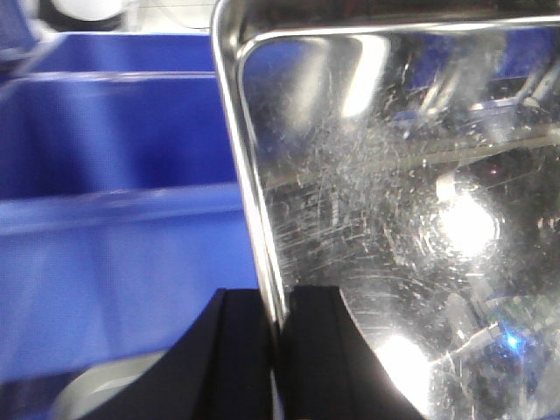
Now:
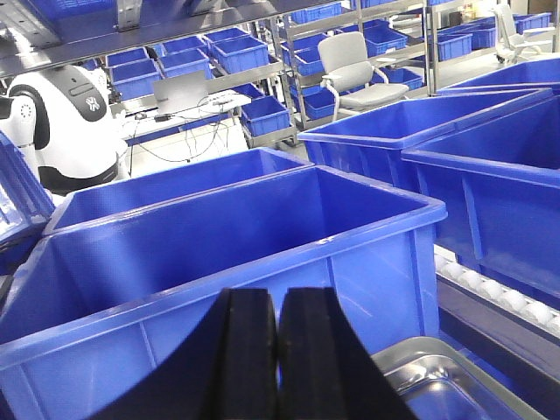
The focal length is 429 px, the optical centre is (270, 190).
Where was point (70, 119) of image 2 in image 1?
out of view
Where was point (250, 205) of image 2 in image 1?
hidden
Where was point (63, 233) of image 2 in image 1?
[39, 79]
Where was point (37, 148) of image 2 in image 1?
out of view
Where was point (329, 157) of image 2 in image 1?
hidden
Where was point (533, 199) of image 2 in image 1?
out of view
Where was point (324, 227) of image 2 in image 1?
hidden
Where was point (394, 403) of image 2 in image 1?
on the gripper
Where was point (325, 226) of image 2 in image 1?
hidden
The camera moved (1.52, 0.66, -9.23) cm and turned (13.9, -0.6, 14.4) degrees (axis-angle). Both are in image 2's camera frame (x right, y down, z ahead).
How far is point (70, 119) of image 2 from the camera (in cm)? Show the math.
Match in image 1: out of view, so can't triangulate
Depth ≈ 153.3 cm
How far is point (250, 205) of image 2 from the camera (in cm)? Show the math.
Match in image 1: hidden, so can't triangulate
Depth ≈ 73.6 cm
